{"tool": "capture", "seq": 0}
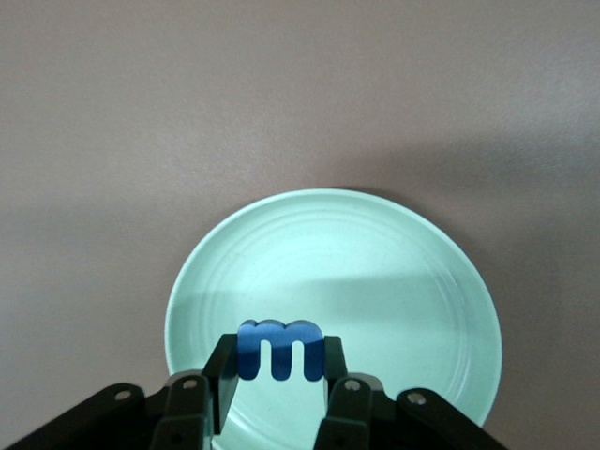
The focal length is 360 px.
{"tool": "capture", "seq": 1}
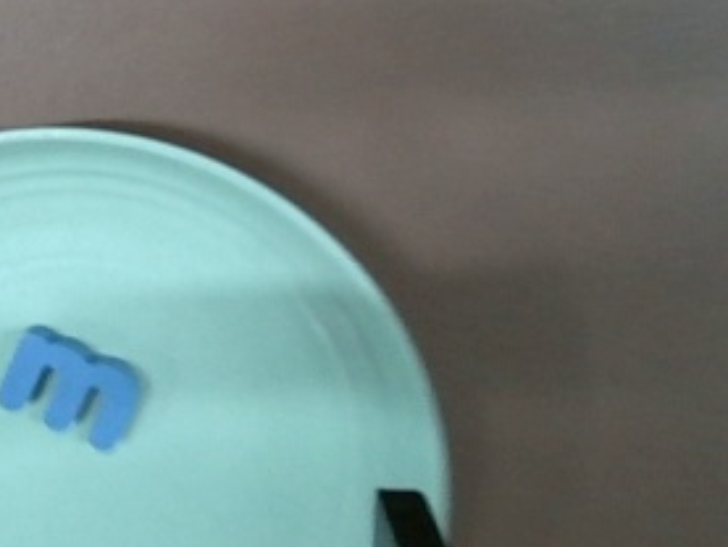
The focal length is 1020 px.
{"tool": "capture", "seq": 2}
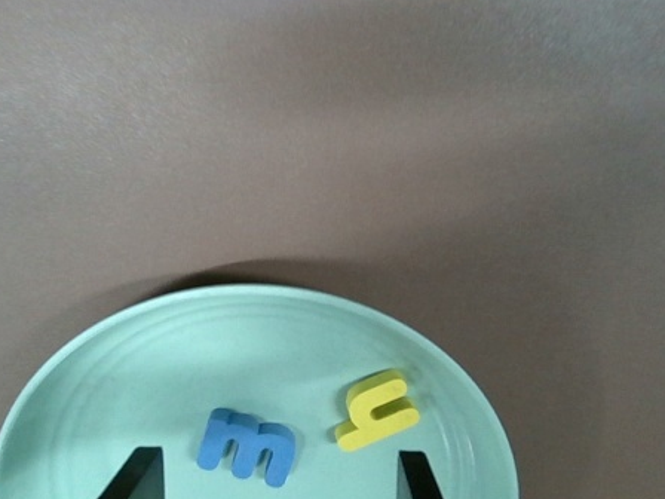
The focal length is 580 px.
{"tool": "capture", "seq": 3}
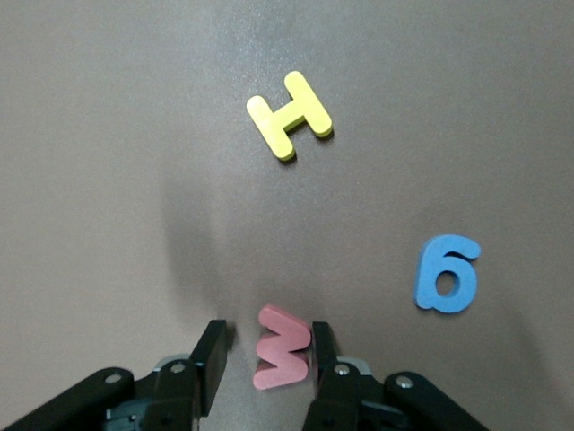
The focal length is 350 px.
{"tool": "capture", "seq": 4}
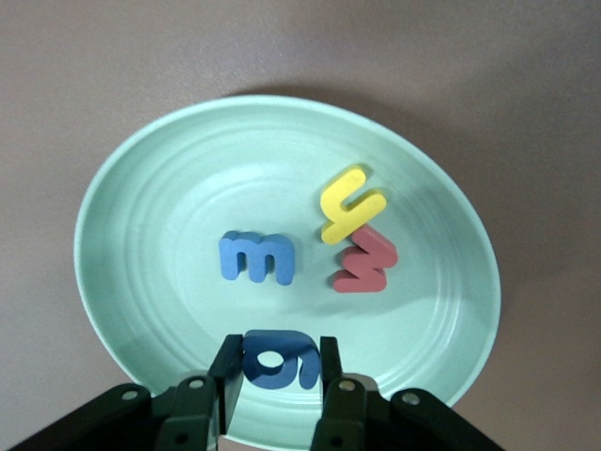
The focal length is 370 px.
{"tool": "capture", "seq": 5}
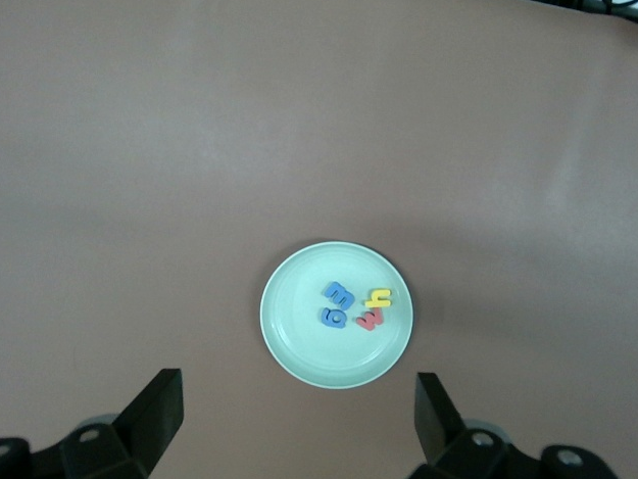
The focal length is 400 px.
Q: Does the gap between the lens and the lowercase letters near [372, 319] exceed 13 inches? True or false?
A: true
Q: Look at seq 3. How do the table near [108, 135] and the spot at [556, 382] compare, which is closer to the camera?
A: That would be the spot at [556, 382].
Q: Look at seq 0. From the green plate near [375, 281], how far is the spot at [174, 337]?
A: Somewhere around 5.2 inches.
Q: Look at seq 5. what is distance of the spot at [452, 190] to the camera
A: Approximately 20.2 inches.
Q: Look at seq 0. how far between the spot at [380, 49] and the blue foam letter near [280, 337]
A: approx 6.6 inches
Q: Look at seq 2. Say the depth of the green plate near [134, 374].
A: Looks like 8.5 inches.
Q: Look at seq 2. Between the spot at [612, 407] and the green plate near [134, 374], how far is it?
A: My estimate is 7.6 inches.
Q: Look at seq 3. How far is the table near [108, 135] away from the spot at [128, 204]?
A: Around 1.5 inches, point to point.
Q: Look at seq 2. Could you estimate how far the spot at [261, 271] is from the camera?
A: I'd say 8.4 inches.
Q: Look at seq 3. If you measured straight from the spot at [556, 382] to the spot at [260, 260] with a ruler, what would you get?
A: ~5.4 inches
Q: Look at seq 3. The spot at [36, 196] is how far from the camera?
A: Estimated at 7.0 inches.
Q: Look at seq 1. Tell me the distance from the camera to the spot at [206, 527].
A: Depth: 11.8 inches.
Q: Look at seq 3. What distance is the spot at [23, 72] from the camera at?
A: Roughly 7.2 inches from the viewpoint.
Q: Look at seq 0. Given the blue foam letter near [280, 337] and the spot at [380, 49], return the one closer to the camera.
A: Pretty sure it's the blue foam letter near [280, 337].
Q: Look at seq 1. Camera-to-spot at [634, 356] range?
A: Looks like 12.1 inches.
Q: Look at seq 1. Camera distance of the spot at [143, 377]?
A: It's about 11.3 inches away.
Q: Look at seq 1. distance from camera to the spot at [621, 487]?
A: Roughly 12.5 inches from the viewpoint.
